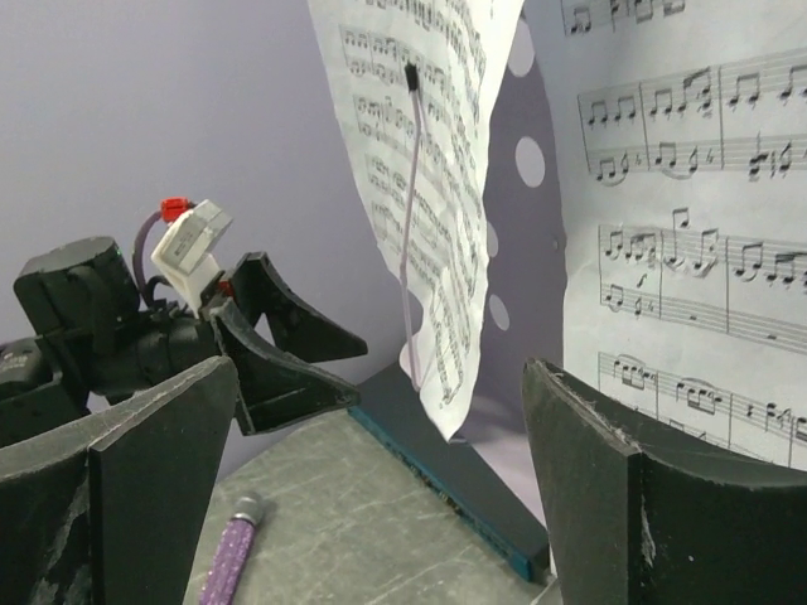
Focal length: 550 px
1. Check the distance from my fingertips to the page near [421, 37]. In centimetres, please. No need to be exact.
About 18 cm.
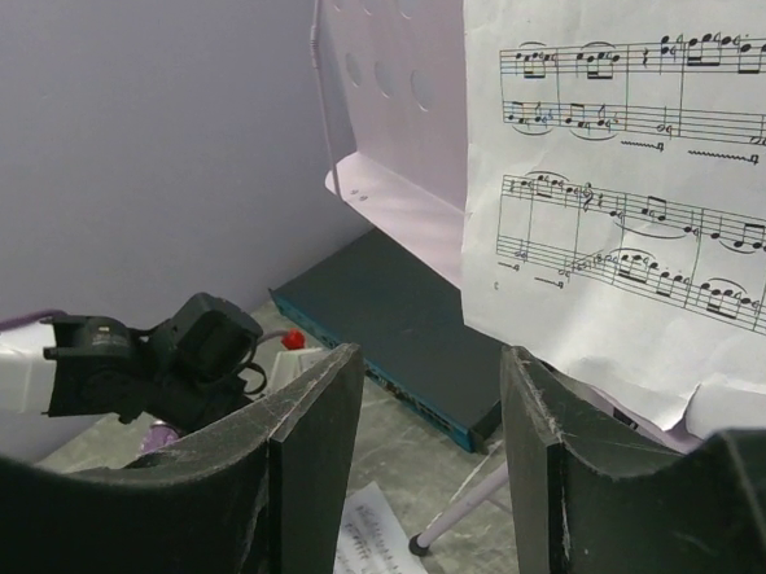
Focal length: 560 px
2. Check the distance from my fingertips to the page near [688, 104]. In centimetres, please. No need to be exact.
About 9 cm.
